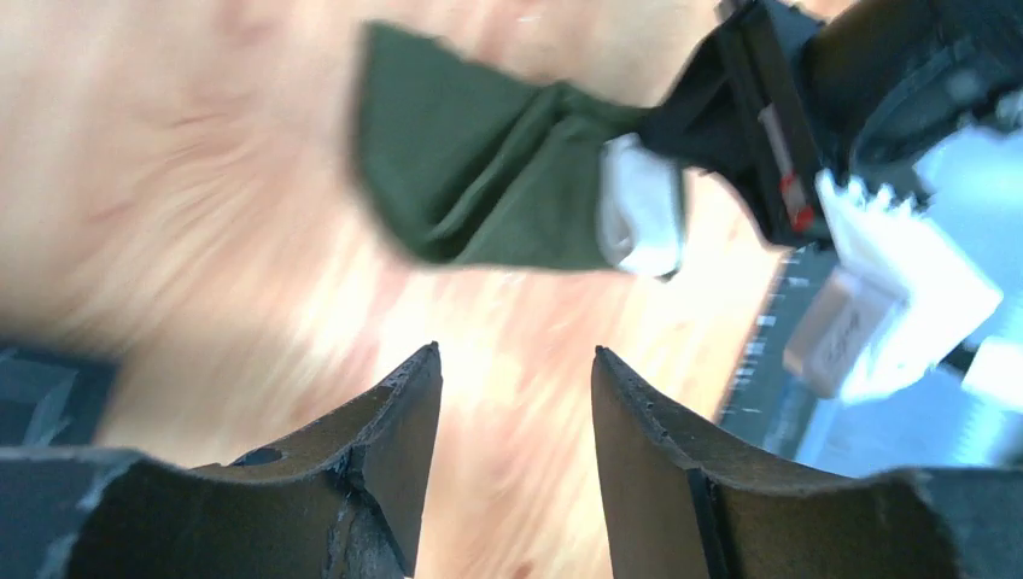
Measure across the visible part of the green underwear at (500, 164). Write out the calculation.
Real size ≈ 12.6 cm
Opposite edges: (358, 132), (600, 187)
Size in the image = √((600 - 358)² + (187 - 132)²) = 248 px
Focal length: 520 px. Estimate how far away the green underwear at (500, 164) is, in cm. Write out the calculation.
Distance from the camera = focal length × real size / size in the image = 520 × 12.6 / 248 = 26.4 cm
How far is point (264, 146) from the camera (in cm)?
20.7
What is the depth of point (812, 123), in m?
0.18
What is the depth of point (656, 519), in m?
0.08
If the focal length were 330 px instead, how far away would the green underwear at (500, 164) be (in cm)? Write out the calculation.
Distance from the camera = focal length × real size / size in the image = 330 × 12.6 / 248 = 16.8 cm
